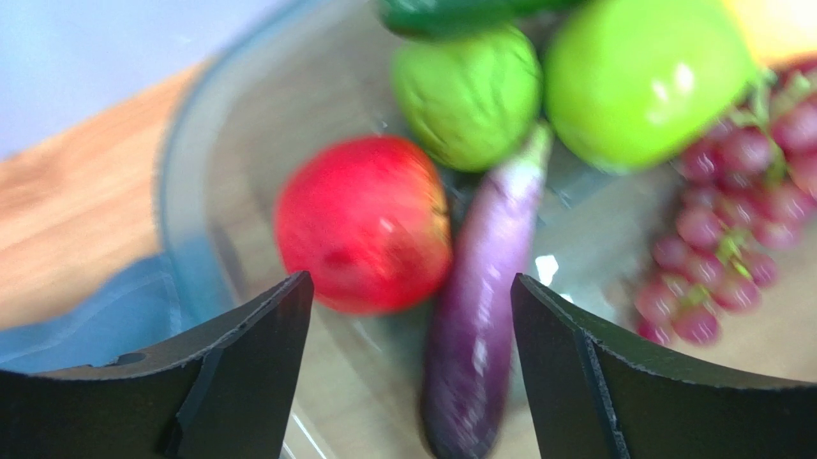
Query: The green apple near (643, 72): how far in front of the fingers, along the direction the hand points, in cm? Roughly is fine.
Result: 6
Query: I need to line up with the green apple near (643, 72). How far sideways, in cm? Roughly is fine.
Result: right 9
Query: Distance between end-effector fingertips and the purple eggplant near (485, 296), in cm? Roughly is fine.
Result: 5
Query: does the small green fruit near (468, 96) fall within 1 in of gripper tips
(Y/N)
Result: N
